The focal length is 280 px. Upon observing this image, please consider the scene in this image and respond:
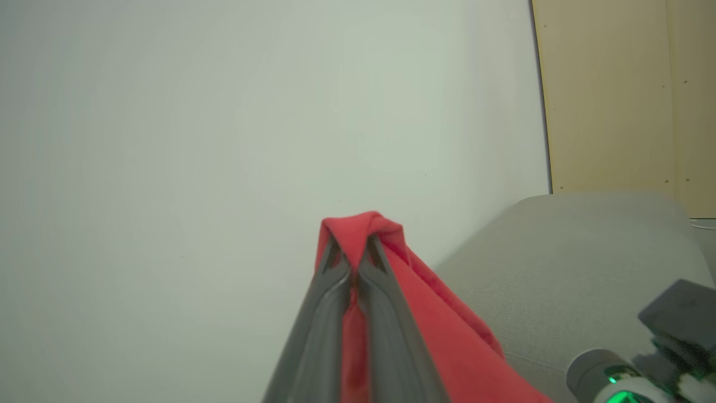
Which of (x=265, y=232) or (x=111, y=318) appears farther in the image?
(x=265, y=232)

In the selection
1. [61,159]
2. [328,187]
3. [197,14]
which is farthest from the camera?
[328,187]

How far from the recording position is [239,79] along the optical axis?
47.3cm

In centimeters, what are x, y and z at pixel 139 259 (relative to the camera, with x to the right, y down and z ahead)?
(-31.4, 9.2, 38.1)

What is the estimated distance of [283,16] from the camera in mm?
525

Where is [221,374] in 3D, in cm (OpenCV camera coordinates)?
(-22.9, 29.7, 44.6)

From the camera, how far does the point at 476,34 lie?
3.309 ft

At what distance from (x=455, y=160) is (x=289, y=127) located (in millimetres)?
576

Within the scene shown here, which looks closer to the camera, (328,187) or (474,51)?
(328,187)

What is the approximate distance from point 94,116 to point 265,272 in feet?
1.126

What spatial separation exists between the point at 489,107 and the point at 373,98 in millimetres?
572

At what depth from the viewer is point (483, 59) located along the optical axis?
1.015 metres

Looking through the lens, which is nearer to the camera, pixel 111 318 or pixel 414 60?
pixel 111 318

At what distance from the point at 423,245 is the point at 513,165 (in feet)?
2.147

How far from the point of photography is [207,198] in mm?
441

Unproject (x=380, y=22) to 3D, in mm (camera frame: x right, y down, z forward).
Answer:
(55, -443, 693)

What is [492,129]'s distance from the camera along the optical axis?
1048mm

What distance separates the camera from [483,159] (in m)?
1.006

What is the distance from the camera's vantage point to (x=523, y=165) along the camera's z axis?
1200 mm

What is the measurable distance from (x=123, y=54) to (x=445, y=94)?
0.798 m

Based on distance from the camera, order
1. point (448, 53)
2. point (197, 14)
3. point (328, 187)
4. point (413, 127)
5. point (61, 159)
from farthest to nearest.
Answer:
point (448, 53) → point (413, 127) → point (328, 187) → point (197, 14) → point (61, 159)

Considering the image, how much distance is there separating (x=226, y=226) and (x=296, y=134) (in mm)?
217

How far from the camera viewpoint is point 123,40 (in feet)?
1.211
